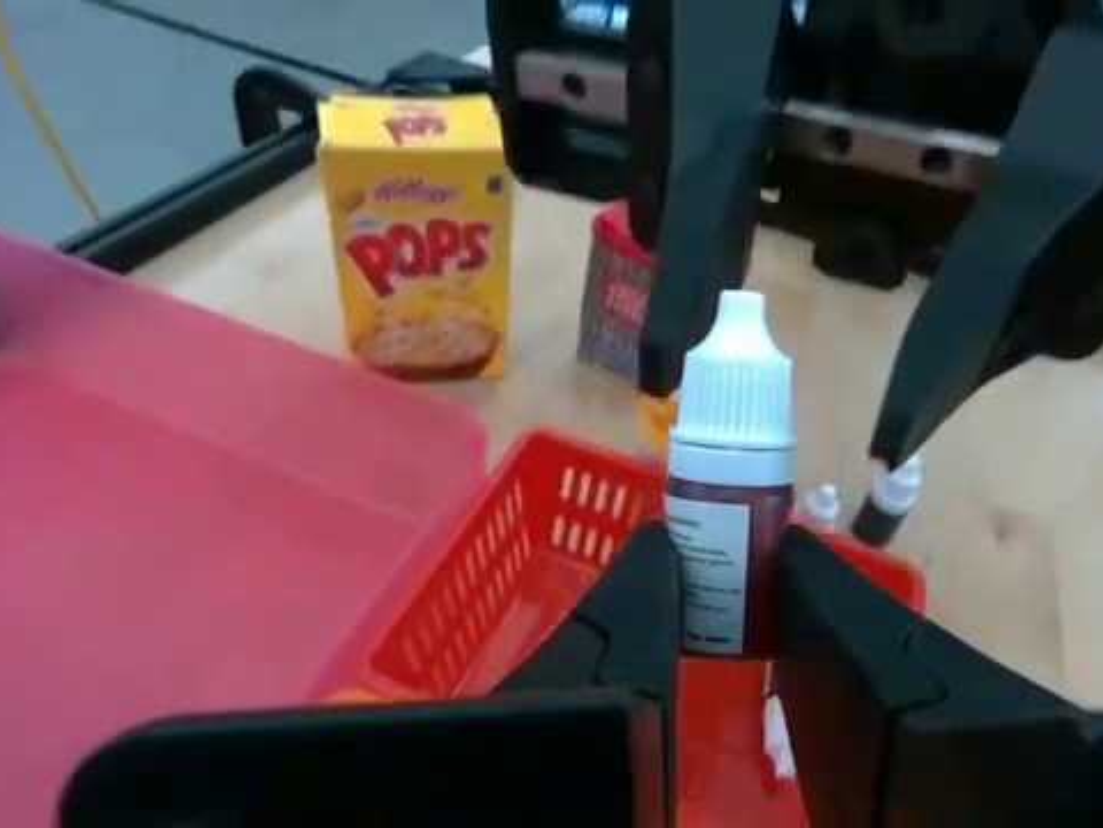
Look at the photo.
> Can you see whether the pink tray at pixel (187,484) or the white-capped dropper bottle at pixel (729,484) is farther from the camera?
the pink tray
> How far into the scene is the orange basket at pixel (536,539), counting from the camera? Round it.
29 centimeters
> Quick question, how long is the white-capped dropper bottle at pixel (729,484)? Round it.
5 centimeters
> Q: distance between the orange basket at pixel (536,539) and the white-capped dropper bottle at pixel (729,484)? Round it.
21 centimeters
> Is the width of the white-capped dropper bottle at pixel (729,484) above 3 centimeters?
no
